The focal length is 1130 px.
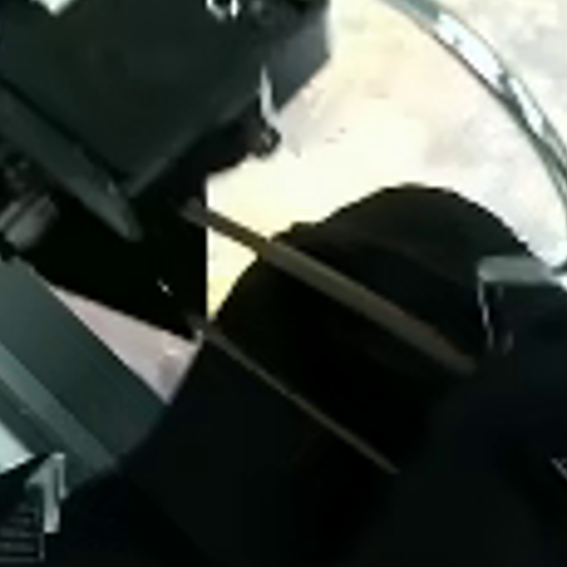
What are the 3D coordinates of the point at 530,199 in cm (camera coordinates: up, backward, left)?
(3.5, -48.4, -10.5)

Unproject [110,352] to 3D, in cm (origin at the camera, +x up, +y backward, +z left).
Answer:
(-3.3, -54.1, 8.3)

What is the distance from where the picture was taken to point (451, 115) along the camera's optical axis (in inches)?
19.80

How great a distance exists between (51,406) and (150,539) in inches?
4.17

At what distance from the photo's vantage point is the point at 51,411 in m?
0.544

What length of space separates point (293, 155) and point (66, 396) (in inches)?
6.24

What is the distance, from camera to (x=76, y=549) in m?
0.475

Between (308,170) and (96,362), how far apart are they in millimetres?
137

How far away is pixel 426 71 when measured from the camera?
510 mm

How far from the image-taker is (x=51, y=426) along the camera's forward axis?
54.2 centimetres

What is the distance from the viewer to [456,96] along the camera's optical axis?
1.652 ft

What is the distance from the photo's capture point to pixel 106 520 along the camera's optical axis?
47.6cm

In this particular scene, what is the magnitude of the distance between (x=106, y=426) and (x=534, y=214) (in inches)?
8.66

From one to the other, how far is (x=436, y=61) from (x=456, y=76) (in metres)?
0.012

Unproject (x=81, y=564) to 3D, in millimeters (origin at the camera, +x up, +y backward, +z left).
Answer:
(-119, -473, 86)

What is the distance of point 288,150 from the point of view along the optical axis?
52.4 centimetres

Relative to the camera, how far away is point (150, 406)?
0.528m

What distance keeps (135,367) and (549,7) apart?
247mm
